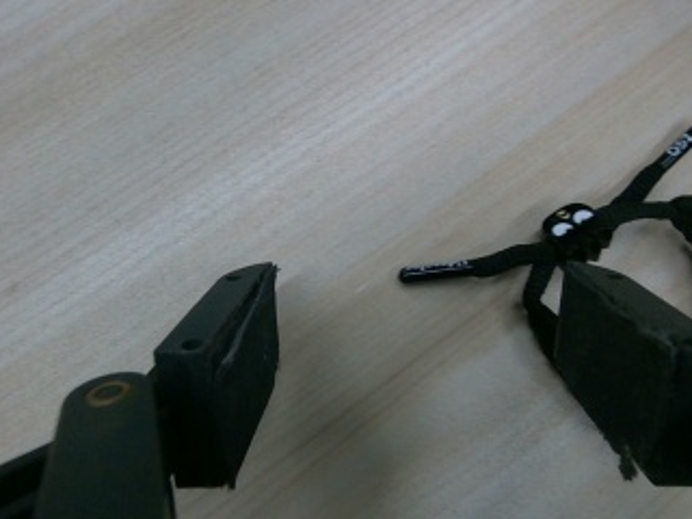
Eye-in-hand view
1. In this picture, how far from the camera is the spot at pixel x=463, y=117? Round it.
12 centimeters
2. Could you tell me how far apart the spot at pixel x=340, y=42 and the little bead knot seen at x=571, y=221 really are? Round it.
7 centimeters
3. Is the camera more than 7 centimeters away from the little bead knot seen at x=571, y=221? Write 1 for yes and 0 for no.
1
4. In this picture, how far from the camera is the spot at pixel x=50, y=329? Round it.
11 centimeters
5. Find the distance between the spot at pixel x=559, y=448 and the camera. Round it.
11 centimeters
6. is the camera less than 20 centimeters away from the spot at pixel x=288, y=247
Write 1 for yes and 0 for no.
1
7. What's the distance to the spot at pixel x=286, y=37 from the camera position? Round it.
12 centimeters
